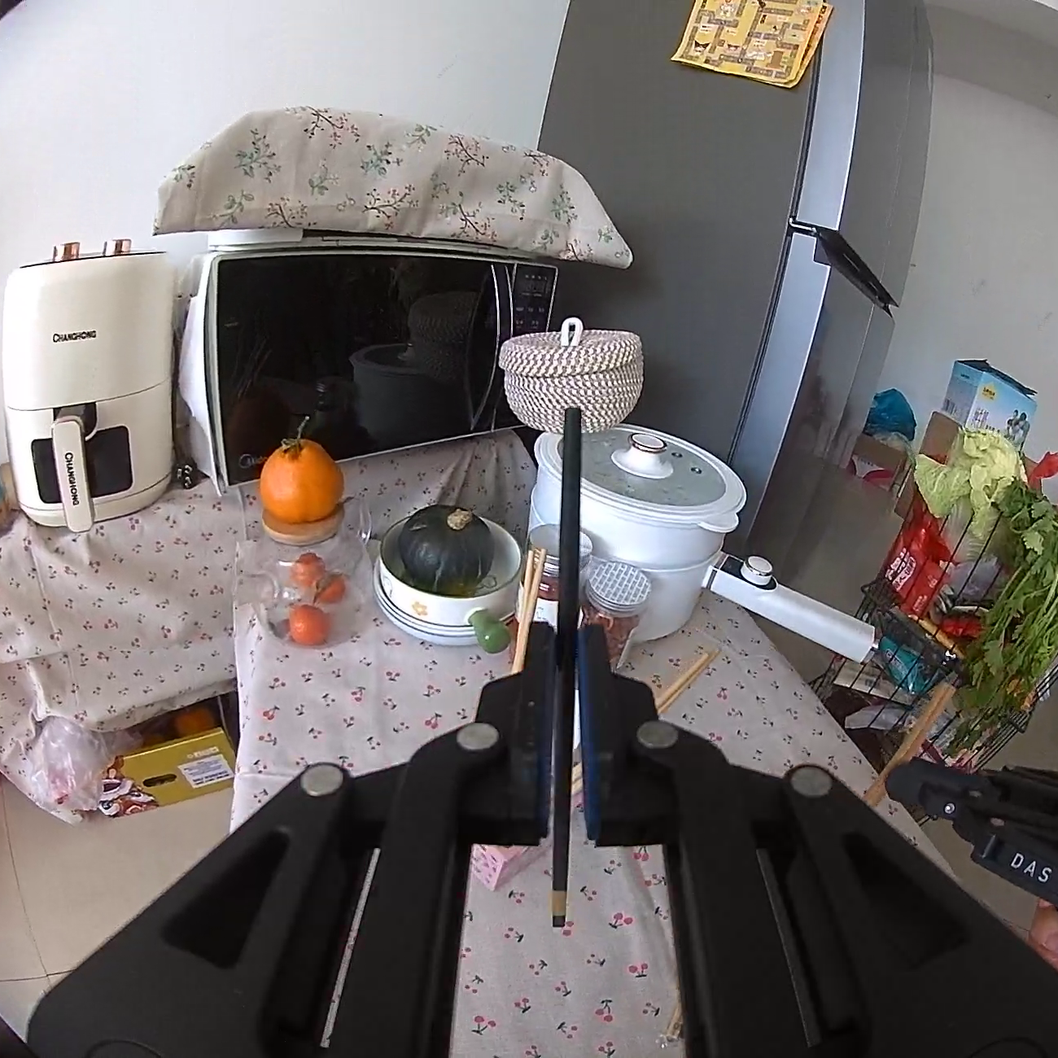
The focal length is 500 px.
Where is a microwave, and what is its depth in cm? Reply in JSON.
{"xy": [363, 343], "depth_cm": 49.4}
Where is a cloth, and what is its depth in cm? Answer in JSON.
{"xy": [299, 167], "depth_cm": 32.2}
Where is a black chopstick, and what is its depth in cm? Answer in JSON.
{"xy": [570, 490], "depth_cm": 14.4}
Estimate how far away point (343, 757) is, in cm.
34.9
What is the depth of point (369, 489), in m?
0.626
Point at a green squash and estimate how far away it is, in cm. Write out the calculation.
Position in the image: (444, 545)
Endpoints: (398, 542), (493, 558)
Size in the image = √((493 - 398)² + (558 - 542)²) = 96 px
Actual size ≈ 9.7 cm
Distance from the camera = focal length × actual size / size in the image = 500 × 9.7 / 96 = 50.5 cm
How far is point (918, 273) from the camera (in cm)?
189.8
